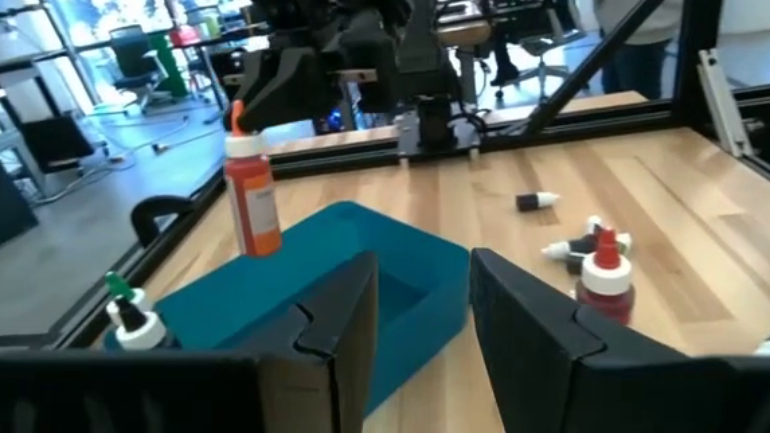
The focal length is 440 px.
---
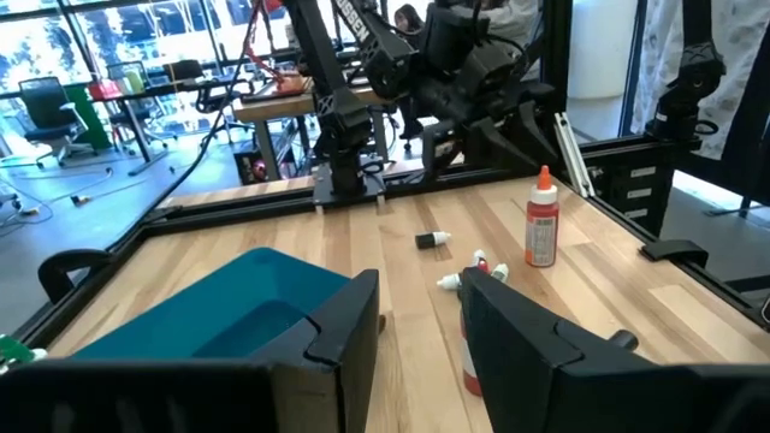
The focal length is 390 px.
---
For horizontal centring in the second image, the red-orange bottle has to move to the left.
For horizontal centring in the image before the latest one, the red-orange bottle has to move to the right.
